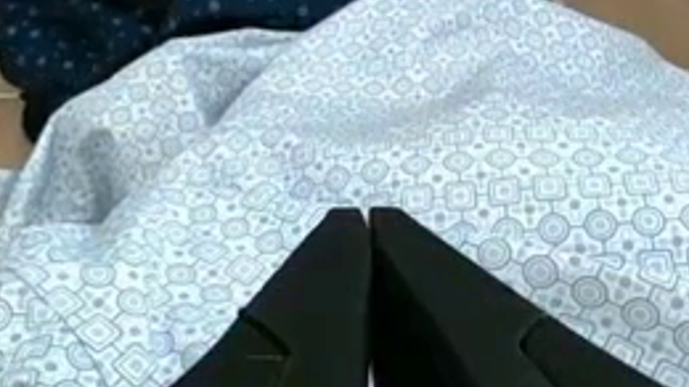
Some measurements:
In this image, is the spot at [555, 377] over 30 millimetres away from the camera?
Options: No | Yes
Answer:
Yes
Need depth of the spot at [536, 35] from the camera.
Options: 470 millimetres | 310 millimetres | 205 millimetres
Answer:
310 millimetres
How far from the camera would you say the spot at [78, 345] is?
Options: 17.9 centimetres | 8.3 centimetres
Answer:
17.9 centimetres
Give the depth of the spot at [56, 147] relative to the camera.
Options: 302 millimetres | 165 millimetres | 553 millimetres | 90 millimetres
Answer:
302 millimetres
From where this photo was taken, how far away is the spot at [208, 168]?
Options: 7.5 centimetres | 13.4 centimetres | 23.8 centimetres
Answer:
23.8 centimetres
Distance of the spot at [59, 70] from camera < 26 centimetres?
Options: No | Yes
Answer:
No
